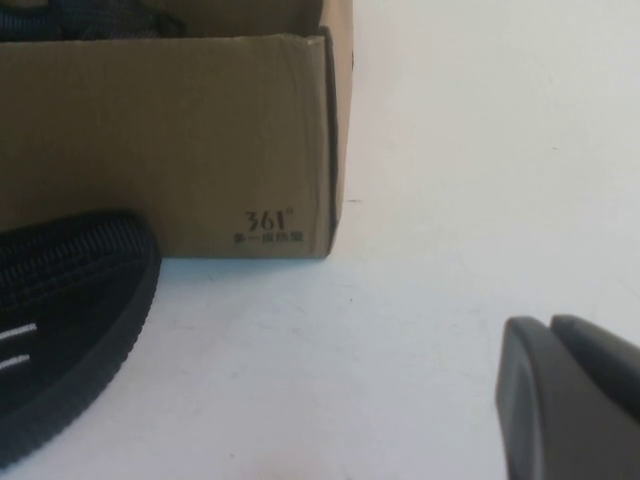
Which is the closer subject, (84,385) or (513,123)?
(84,385)

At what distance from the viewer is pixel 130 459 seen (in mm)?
249

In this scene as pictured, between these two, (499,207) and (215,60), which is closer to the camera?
(215,60)

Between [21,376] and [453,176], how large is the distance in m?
0.27

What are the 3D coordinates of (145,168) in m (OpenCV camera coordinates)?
(-0.082, -0.039, 0.299)

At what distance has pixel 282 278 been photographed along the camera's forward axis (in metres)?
0.33

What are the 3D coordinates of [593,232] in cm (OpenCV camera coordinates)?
(16.1, -0.8, 34.6)

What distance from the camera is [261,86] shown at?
266 mm

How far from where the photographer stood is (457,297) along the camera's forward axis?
311mm

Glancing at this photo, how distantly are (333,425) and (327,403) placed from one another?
0.44 inches

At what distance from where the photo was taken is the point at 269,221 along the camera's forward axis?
1.049 feet

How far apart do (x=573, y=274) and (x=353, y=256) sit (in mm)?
117

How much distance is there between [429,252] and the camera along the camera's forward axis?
33.9cm

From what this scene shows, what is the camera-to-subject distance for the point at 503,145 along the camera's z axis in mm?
419

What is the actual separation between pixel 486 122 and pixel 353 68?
0.445 feet

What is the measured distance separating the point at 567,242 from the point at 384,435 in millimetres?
164

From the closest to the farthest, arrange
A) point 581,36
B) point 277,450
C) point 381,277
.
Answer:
point 277,450
point 381,277
point 581,36

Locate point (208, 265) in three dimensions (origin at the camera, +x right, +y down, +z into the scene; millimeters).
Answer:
(-58, 10, 337)

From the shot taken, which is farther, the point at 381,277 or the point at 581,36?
the point at 581,36

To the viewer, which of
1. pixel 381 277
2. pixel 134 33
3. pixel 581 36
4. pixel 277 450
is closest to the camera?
pixel 277 450

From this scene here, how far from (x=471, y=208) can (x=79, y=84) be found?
0.23 metres

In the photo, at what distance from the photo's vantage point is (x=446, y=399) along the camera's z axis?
0.27m

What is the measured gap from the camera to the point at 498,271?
325mm
